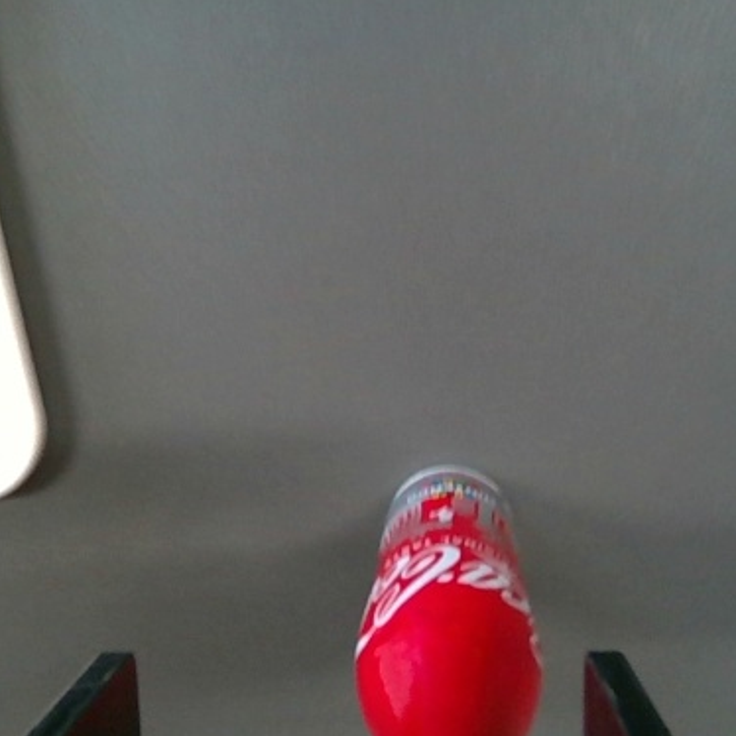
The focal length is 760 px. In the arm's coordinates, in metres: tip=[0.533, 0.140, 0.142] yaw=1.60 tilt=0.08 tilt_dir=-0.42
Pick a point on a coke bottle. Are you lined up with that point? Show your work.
Coke bottle: pixel (445, 689)
Spot straight below the gripper: (389, 467)
Error right in the picture ≈ 0.019 m
Error up in the picture ≈ -0.012 m
Picture right, in the arm's axes = (cos(yaw), sin(yaw)) = (cos(1.60), sin(1.60)) = (-0.029, 1.000)
Picture up, in the arm's axes = (-sin(yaw), cos(yaw)) = (-1.000, -0.029)
Move = error right * picture right + error up * picture up = 0.019 * (-0.029, 1.000) + (-0.012) * (-1.000, -0.029) = (0.011, 0.019) m
New position = tip + move = (0.533, 0.140) + (0.011, 0.019) = (0.544, 0.159) m
Length of the move = sqrt(0.011^2 + 0.019^2) = 0.022 m
Lined up (within 0.02 m)? 0.022 >= 0.02, so no
